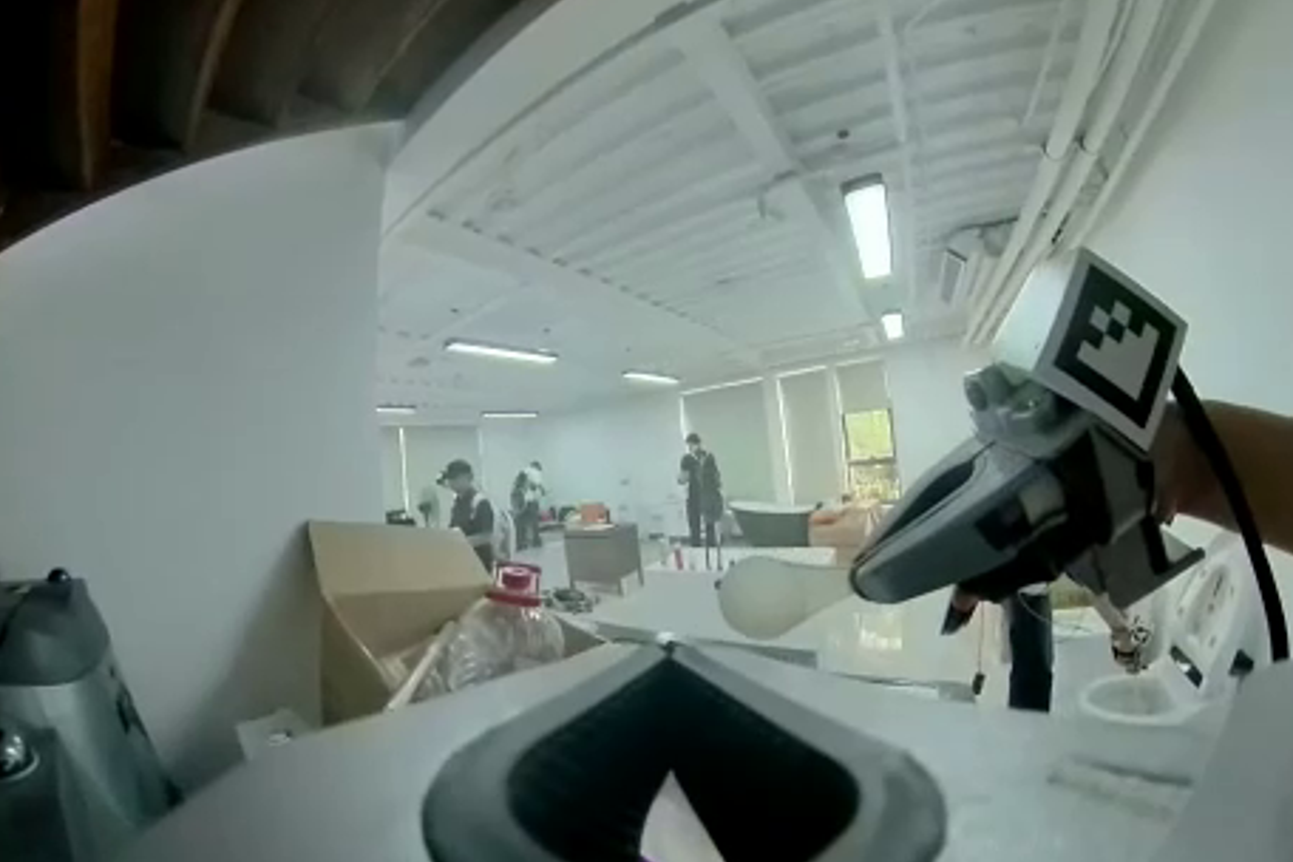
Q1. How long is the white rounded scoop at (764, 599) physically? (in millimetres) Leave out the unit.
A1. 65

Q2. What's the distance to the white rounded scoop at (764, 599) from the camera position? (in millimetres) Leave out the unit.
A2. 210

